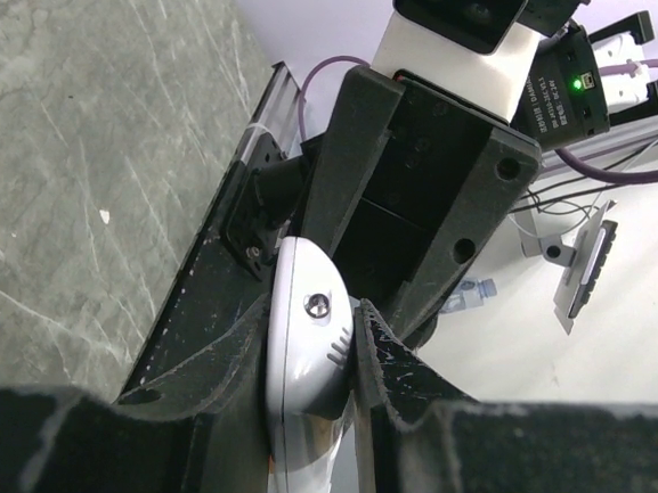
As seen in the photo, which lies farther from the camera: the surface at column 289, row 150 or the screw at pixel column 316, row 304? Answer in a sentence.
Comparing the surface at column 289, row 150 with the screw at pixel column 316, row 304, the object at greater depth is the surface at column 289, row 150.

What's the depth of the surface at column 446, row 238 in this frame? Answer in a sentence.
By my estimate, the surface at column 446, row 238 is 7.0 inches from the camera.

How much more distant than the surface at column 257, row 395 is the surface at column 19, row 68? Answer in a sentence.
The difference in camera distance, the surface at column 19, row 68 minus the surface at column 257, row 395, is 8.2 inches.

